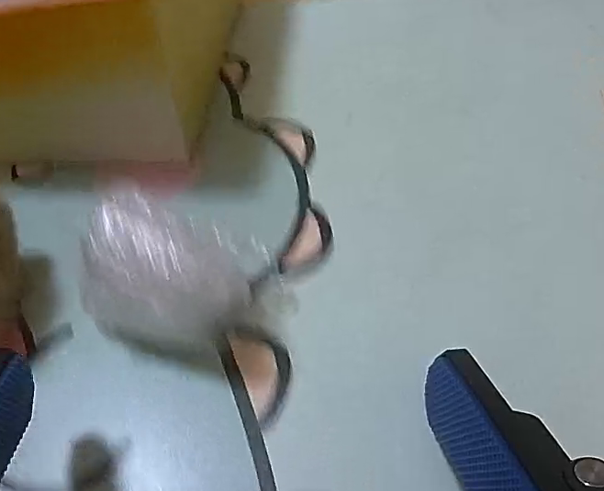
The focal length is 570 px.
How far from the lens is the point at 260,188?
17.4 centimetres

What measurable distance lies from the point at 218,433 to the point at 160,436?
0.014 m

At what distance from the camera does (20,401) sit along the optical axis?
3.97 inches

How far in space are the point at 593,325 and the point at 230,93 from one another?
14.8cm

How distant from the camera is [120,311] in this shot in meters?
0.125

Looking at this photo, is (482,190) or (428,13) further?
(428,13)

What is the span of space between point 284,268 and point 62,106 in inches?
3.35

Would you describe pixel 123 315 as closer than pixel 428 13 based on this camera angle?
Yes

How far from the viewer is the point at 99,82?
0.153 m

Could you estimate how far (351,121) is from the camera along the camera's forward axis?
19.2 cm

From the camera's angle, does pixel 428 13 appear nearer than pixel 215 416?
No

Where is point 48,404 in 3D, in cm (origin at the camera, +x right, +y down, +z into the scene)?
(-6.3, 4.2, 12.9)

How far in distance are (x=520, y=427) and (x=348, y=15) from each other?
7.90 inches

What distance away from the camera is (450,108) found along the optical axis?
0.640 ft

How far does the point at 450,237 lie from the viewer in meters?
0.160

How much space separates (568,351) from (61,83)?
16.2 centimetres

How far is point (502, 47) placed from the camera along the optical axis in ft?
0.719

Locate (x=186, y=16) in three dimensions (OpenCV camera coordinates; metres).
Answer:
(-0.035, -0.072, 0.164)

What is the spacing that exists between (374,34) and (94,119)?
12.5cm

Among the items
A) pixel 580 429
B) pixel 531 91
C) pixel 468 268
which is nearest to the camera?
pixel 580 429

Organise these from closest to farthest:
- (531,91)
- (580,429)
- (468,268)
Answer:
(580,429) < (468,268) < (531,91)

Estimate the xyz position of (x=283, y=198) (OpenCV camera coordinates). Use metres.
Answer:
(-0.006, -0.014, 0.171)

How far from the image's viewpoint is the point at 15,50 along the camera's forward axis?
0.467 ft
